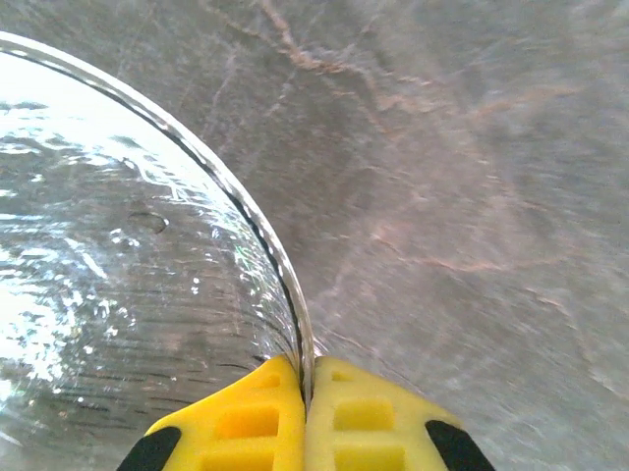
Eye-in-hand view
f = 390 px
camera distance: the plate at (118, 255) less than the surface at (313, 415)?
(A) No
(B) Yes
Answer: A
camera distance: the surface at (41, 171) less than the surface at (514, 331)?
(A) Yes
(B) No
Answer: A
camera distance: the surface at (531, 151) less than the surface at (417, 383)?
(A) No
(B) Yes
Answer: B
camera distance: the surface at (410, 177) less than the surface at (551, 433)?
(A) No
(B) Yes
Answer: B
